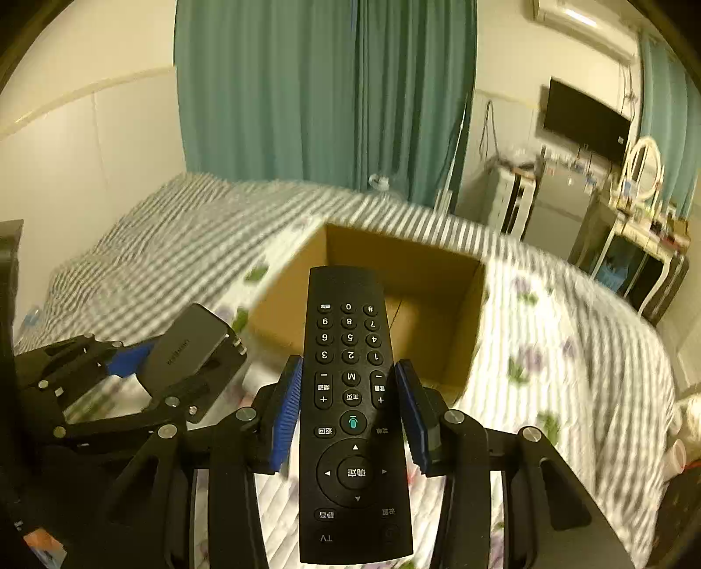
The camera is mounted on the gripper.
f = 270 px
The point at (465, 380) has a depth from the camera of 8 in.
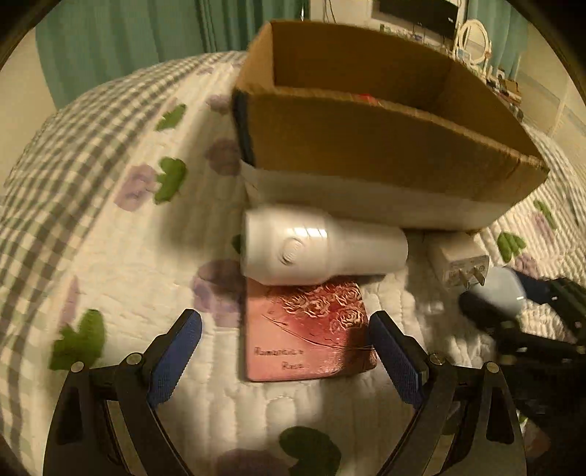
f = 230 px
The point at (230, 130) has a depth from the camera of 8 in.
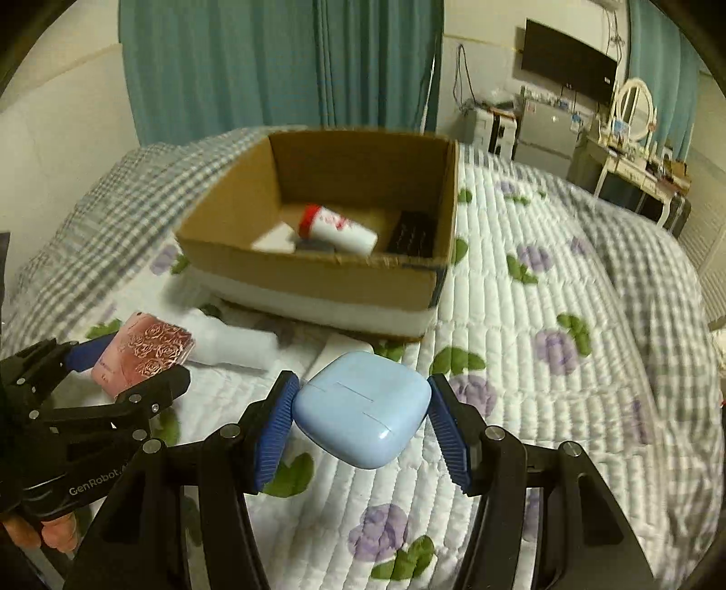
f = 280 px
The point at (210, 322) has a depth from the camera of 8 in.
